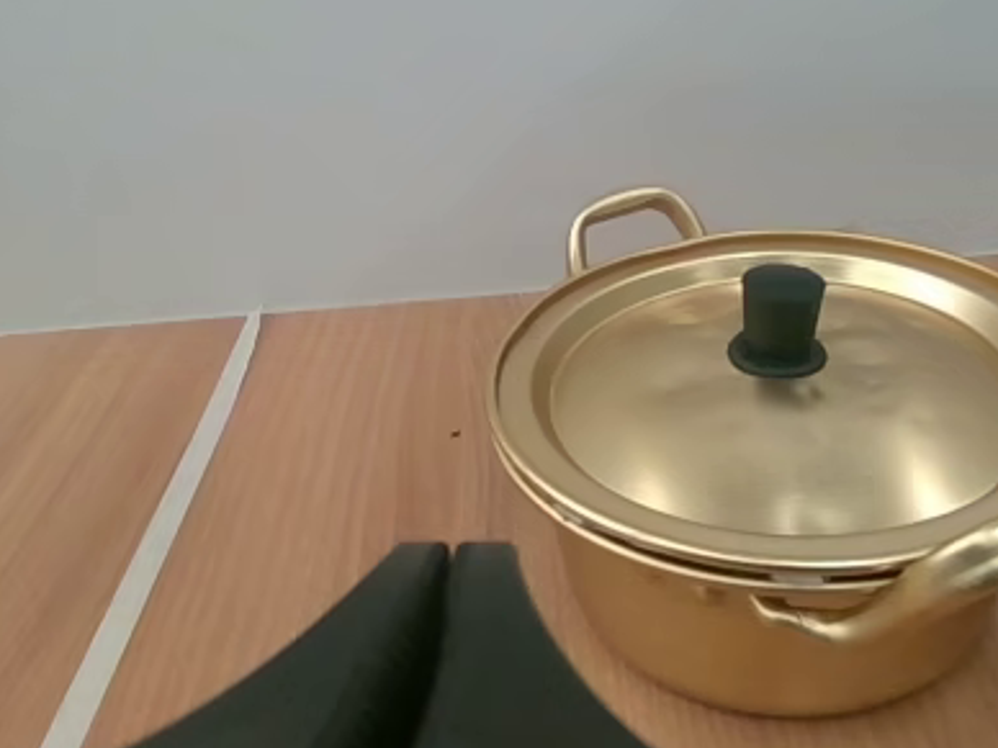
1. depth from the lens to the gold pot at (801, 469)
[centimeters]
24.3 cm.
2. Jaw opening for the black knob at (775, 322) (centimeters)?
2.0 cm.
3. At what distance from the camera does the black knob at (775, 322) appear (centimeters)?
26.8 cm.
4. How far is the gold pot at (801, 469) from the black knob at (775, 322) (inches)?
1.7 in.
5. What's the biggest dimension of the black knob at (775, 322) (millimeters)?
32 mm.
